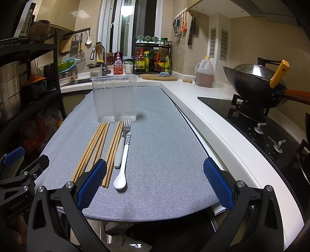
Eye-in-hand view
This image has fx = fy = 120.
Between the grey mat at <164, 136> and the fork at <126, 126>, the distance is 5.0 inches.
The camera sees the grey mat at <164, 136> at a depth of 13.4 inches.
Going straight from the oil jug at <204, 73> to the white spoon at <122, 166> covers 33.3 inches.
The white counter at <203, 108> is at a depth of 15.9 inches.
